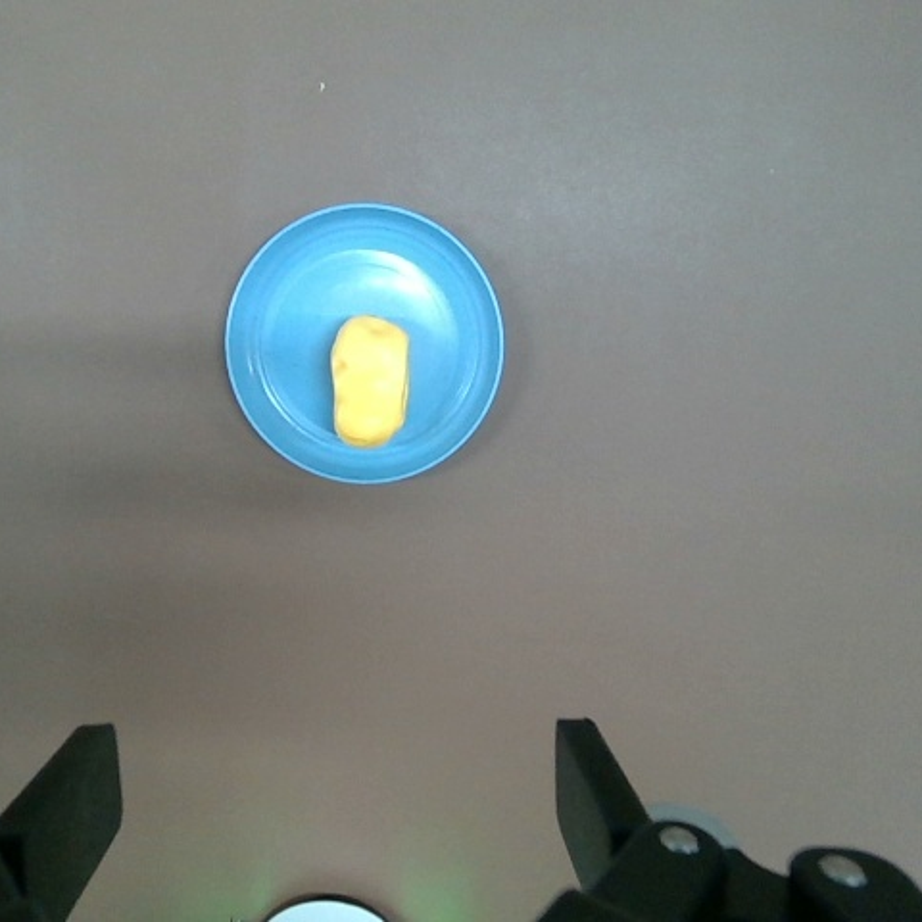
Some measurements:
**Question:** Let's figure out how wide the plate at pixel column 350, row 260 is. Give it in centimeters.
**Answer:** 19.7 centimetres

